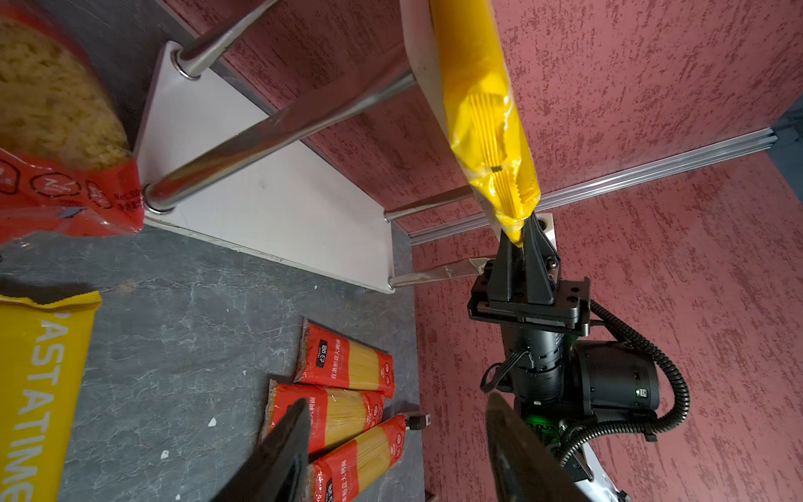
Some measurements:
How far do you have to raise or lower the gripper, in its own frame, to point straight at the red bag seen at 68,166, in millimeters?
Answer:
It's 47 millimeters up in the gripper's frame.
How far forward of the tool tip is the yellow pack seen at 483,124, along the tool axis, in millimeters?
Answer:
The yellow pack seen at 483,124: 70 millimeters.
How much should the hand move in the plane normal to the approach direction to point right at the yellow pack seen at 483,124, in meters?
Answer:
Shift 0.038 meters right and 0.078 meters up.
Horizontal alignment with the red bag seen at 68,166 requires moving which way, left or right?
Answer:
Left for the red bag seen at 68,166.
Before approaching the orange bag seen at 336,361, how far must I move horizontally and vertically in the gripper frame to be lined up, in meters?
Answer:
Go 0.105 meters left and 0.300 meters down.
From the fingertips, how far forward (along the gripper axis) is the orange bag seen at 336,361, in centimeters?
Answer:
About 30.1 centimeters along the axis.
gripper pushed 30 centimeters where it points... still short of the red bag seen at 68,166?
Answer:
No
